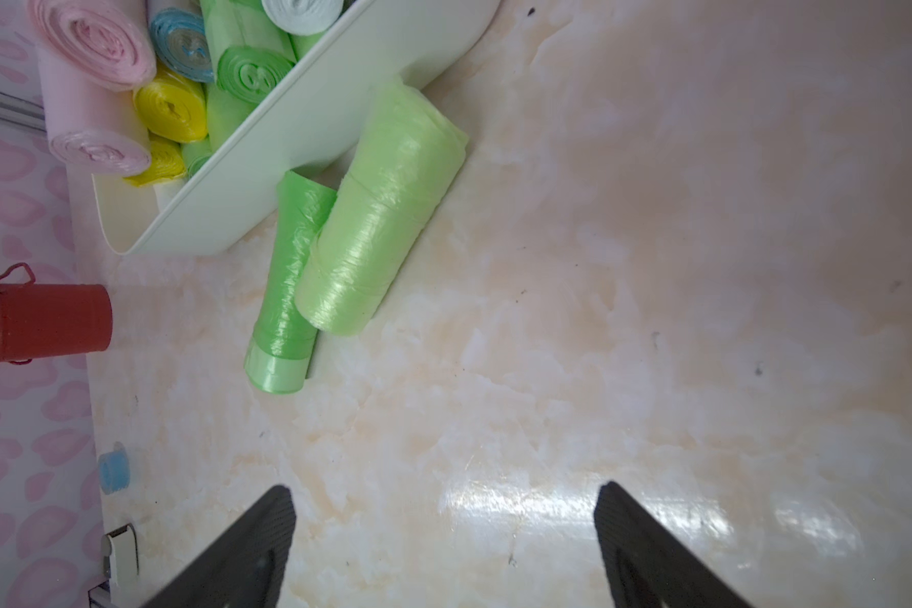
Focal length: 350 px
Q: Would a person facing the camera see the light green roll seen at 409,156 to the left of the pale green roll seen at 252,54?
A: Yes.
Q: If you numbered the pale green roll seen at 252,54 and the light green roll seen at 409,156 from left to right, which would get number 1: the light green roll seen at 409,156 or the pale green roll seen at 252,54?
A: The pale green roll.
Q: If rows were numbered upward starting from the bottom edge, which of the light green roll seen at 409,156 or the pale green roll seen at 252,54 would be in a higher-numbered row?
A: The pale green roll.
